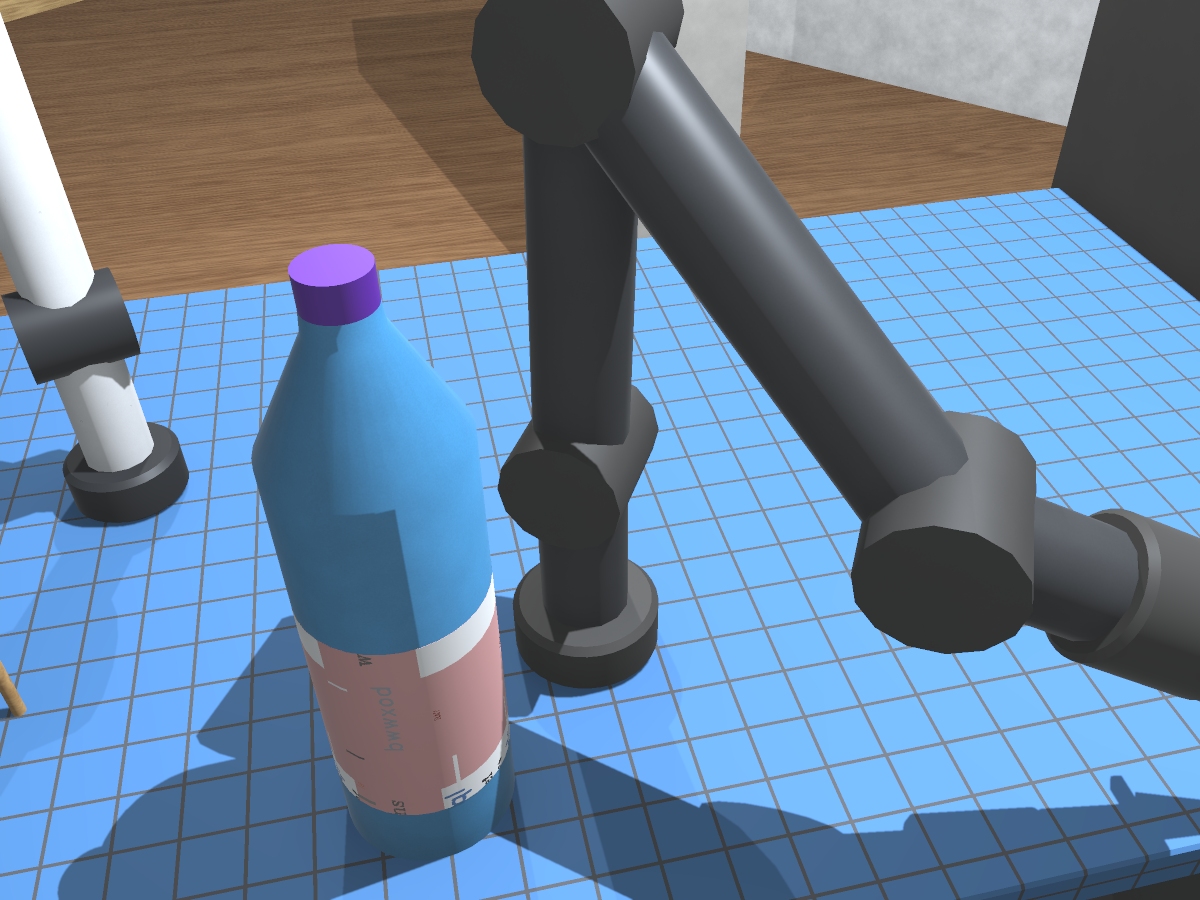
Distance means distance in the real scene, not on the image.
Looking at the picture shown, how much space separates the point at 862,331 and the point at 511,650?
32.8cm

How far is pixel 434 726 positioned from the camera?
48.4 centimetres

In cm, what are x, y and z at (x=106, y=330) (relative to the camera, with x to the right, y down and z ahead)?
(-30.0, -7.3, 66.9)

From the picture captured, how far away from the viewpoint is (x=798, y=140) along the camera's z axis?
2.97m

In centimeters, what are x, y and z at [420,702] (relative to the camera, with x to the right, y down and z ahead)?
(-7.7, 10.8, 47.2)

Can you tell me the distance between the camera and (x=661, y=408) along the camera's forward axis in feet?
2.74

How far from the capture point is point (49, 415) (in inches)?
33.06

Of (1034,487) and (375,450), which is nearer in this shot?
(375,450)

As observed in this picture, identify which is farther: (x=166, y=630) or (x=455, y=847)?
(x=166, y=630)

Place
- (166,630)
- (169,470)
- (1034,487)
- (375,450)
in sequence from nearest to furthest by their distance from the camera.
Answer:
(375,450) < (1034,487) < (166,630) < (169,470)

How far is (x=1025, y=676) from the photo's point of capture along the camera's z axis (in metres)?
0.63

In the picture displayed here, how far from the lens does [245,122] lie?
3131 millimetres

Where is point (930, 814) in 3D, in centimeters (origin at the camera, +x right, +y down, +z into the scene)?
(16.9, 18.6, 56.2)

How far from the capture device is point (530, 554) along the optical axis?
714 mm

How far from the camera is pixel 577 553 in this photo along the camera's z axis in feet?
1.91

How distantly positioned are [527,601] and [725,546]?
15.1cm

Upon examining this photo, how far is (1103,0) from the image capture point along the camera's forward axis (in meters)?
1.00

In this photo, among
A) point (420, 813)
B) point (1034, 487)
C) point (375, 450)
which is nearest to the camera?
point (375, 450)

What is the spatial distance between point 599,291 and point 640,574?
22.2 centimetres

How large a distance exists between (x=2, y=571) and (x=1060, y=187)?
1.00 meters

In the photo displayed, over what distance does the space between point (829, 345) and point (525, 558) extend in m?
0.35

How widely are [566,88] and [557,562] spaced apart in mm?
266
